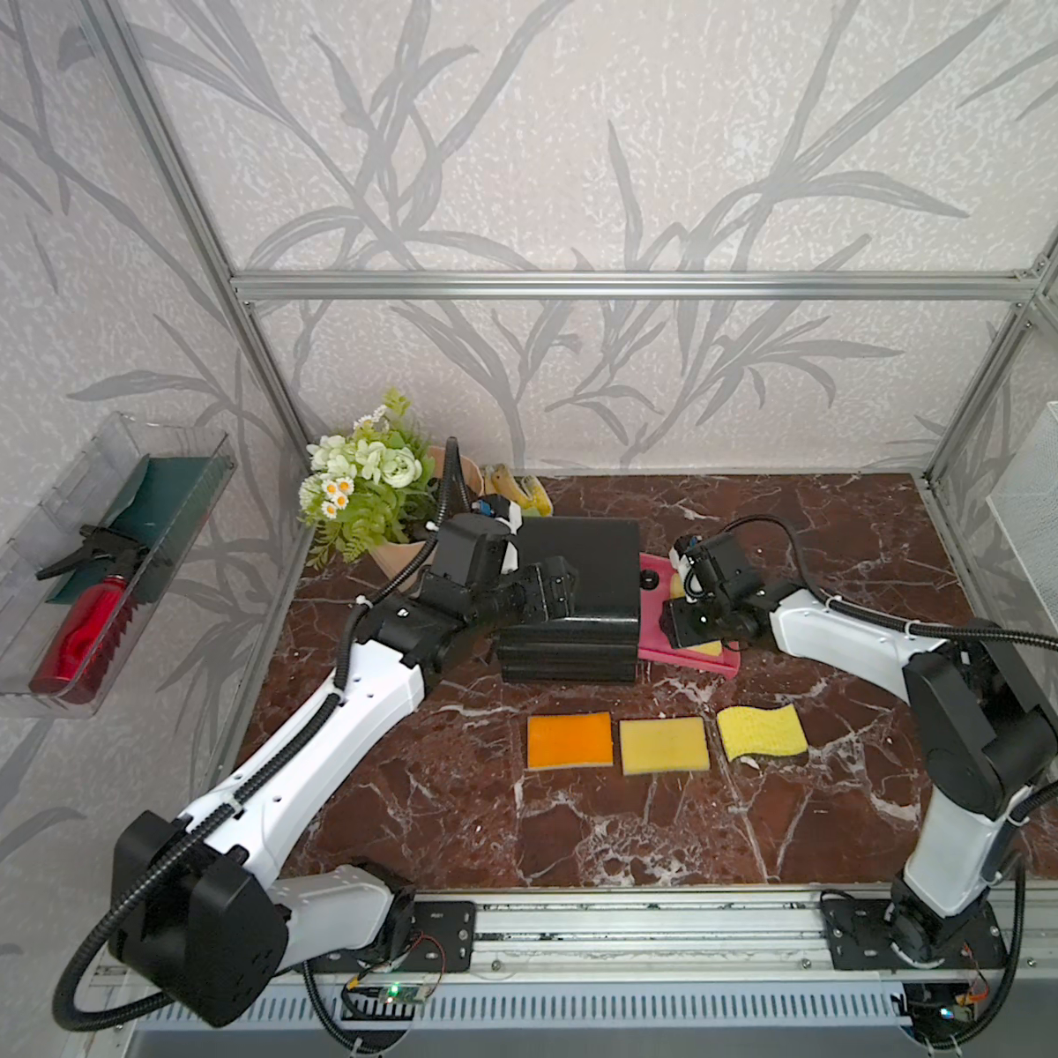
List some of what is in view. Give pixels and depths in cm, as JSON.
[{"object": "yellow flat sponge", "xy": [666, 744], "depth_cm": 88.4}, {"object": "yellow wavy scrub sponge", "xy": [744, 729], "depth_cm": 89.5}, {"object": "orange flat sponge", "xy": [555, 741], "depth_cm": 89.4}, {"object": "red spray bottle", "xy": [92, 623], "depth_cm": 61.2}, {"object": "dark green trowel", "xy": [167, 493], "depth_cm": 78.1}, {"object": "green white artificial flowers", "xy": [363, 488], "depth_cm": 81.1}]
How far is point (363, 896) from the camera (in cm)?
60.7
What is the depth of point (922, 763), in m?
0.533
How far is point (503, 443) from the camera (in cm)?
121.8
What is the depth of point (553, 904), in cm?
78.3
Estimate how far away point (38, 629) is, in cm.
64.8
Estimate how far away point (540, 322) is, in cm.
103.0
